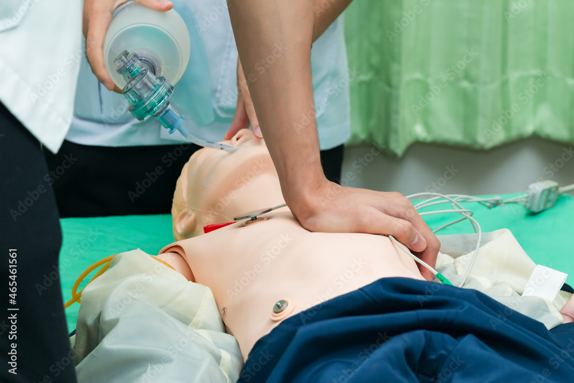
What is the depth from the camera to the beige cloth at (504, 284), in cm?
144.0
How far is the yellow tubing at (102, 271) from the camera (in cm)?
139.9
